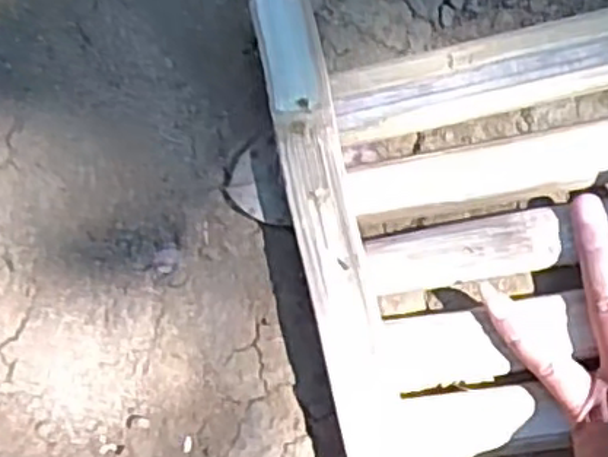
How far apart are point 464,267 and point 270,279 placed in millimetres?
107

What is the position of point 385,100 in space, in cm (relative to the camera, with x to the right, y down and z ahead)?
(4.3, -6.7, 42.7)

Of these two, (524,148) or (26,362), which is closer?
(524,148)

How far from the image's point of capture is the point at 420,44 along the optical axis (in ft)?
1.439

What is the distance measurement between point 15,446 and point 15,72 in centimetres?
21.3

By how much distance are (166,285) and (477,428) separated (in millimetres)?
185

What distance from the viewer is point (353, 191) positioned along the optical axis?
420 mm

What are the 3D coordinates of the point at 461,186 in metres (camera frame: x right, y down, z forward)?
(0.081, -0.022, 0.419)

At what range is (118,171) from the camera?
0.479 meters

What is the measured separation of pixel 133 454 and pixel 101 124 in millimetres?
185

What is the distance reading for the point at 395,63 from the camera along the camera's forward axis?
426 millimetres

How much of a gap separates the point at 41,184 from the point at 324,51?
178 mm

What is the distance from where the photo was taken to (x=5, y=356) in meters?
0.483

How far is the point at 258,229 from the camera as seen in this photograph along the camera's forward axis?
0.454 m

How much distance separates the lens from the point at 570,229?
0.400m

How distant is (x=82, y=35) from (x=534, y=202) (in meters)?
0.275

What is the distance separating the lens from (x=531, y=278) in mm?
420

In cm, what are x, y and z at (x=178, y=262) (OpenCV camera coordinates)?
(-6.8, 1.9, 46.6)

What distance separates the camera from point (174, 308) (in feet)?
1.525
